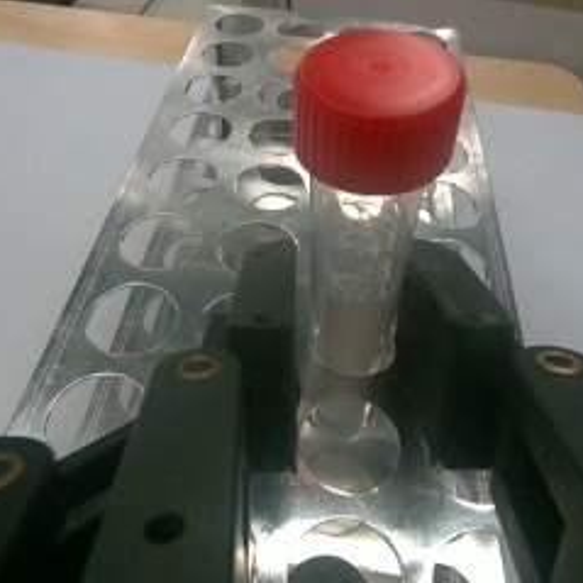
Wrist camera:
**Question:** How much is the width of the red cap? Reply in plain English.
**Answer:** The span of the red cap from edge to edge is 0.7 inches.

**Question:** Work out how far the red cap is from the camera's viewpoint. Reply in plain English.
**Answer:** In camera coordinates, the red cap has a depth of 2.2 inches.

